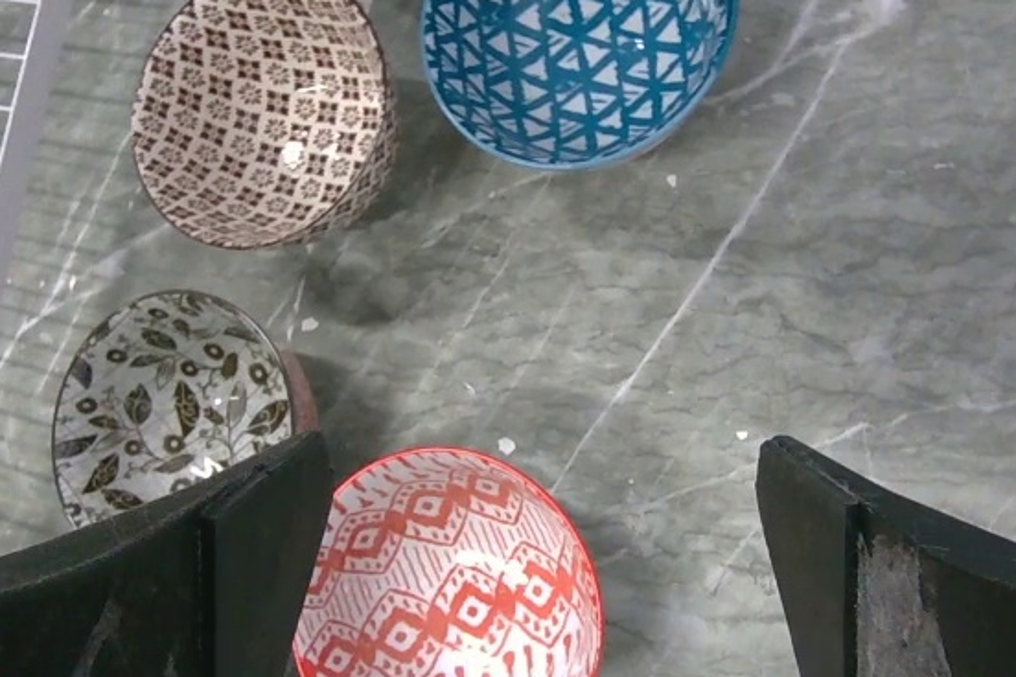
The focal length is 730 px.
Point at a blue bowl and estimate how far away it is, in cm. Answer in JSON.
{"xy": [575, 41], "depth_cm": 30.3}
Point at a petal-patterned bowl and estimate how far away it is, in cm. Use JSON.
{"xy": [264, 127], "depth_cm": 33.1}
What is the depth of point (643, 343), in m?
0.297
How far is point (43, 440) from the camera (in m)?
0.369
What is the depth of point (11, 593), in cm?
6.4
